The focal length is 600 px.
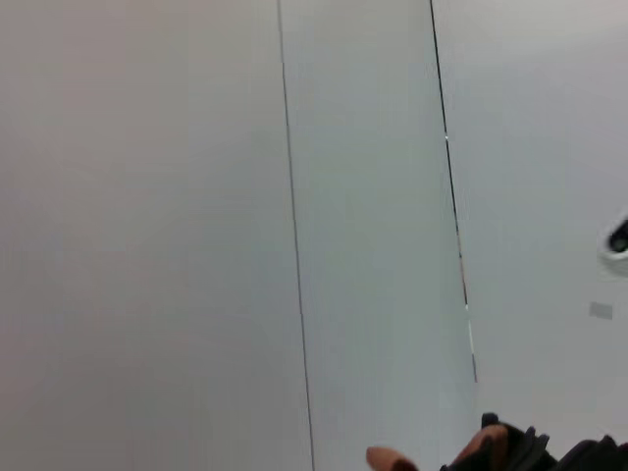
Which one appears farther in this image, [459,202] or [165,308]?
[459,202]

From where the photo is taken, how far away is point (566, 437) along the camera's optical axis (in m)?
0.895

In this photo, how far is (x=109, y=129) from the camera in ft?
1.691

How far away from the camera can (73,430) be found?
45.7 cm

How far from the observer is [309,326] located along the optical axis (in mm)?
686

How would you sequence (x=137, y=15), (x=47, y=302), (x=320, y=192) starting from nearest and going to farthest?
(x=47, y=302)
(x=137, y=15)
(x=320, y=192)

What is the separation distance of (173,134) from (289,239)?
0.602 feet

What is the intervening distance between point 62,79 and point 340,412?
1.524ft

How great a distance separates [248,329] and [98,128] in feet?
0.796

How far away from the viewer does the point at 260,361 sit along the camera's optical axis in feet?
2.025

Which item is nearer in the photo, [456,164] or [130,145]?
[130,145]

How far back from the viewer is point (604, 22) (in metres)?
0.858

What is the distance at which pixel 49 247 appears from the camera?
1.515 feet

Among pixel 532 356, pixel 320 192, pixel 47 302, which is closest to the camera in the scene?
pixel 47 302

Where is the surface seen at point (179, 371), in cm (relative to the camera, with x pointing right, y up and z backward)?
(-11.5, -12.0, -53.8)

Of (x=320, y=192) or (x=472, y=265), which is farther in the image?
(x=472, y=265)

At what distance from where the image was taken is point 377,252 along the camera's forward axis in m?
0.815

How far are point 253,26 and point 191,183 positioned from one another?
216 mm

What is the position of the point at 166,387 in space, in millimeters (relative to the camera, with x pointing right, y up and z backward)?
(-123, -130, -525)

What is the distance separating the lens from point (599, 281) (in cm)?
87.6

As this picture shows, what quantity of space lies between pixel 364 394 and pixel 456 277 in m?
0.325

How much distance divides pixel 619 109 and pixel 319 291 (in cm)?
52.0

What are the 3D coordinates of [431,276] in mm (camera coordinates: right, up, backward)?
(191, -59, -924)
